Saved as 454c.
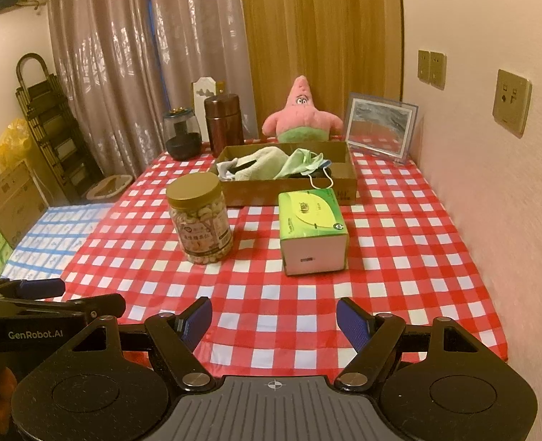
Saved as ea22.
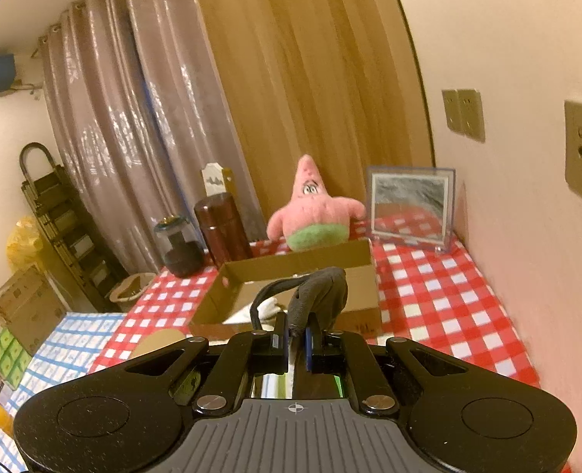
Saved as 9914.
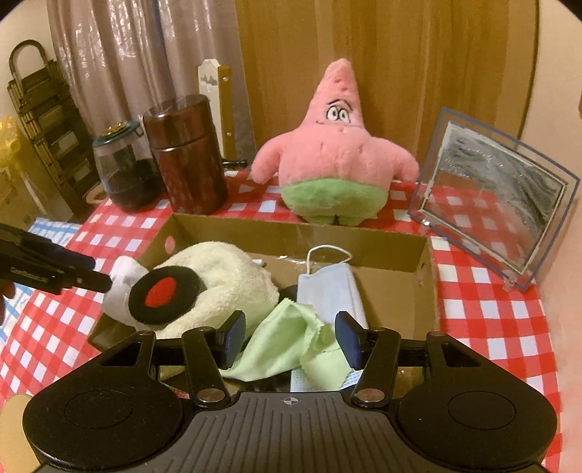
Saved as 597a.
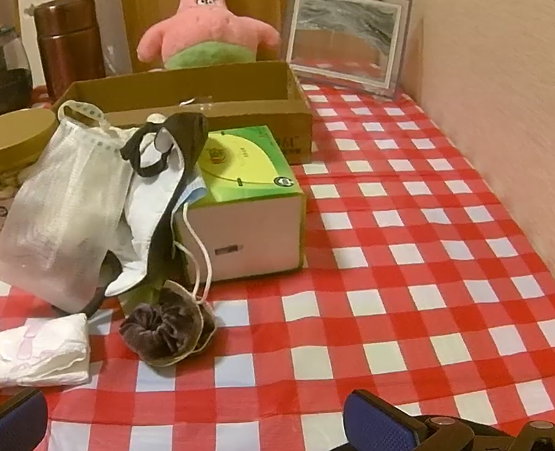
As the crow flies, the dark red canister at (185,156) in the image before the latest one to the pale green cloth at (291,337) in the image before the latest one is thirty-one centimetres.
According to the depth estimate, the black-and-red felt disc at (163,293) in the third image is twenty-five centimetres from the camera.
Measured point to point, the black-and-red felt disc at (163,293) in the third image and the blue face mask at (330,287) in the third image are seventeen centimetres apart.
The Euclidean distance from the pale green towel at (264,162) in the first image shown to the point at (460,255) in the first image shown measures forty-five centimetres.
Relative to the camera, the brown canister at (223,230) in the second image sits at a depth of seventy-one centimetres.
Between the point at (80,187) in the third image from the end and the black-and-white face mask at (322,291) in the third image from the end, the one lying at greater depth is the point at (80,187) in the third image from the end.
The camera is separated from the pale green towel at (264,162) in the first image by fifty-eight centimetres.
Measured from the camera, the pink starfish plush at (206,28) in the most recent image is sixty-nine centimetres away.
